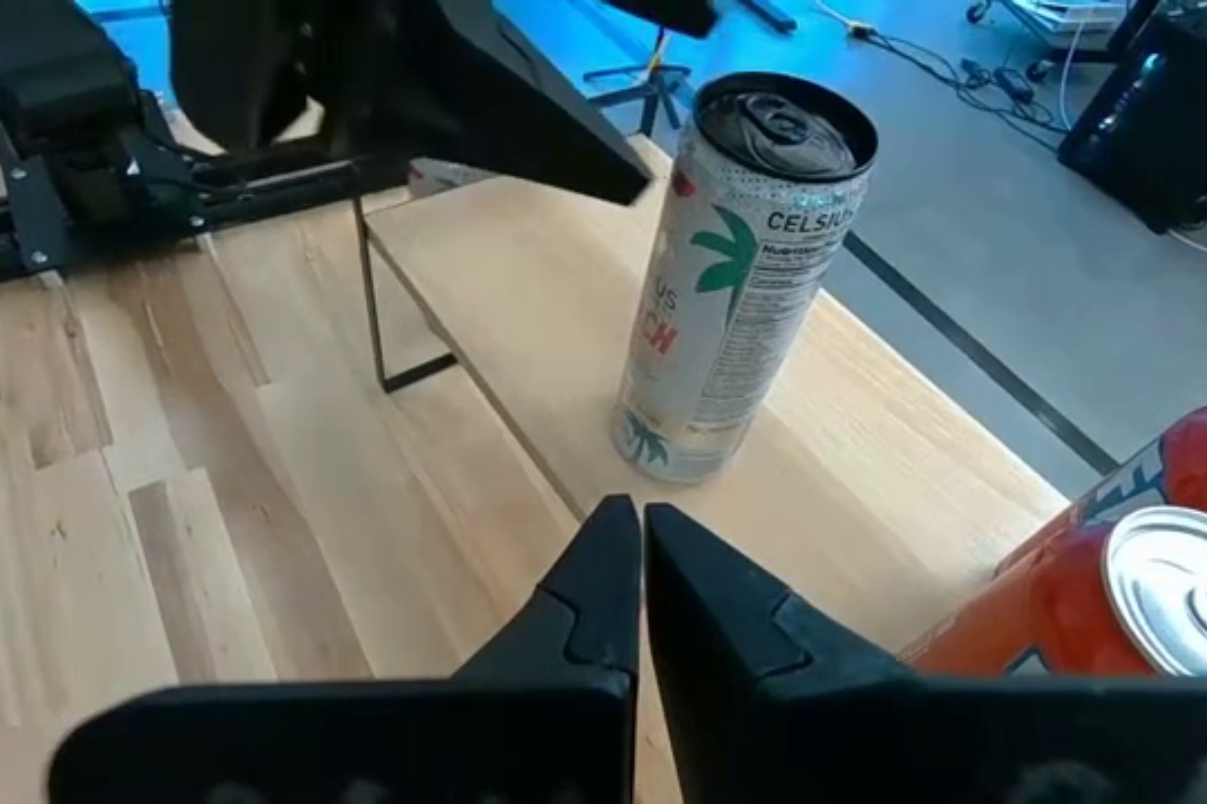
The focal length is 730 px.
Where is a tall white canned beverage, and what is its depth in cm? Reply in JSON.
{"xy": [738, 282], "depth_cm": 22.3}
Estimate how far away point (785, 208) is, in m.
0.201
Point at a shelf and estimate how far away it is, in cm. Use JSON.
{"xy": [528, 336], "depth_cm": 35.5}
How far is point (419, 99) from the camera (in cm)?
17.3
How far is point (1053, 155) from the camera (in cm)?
252.6
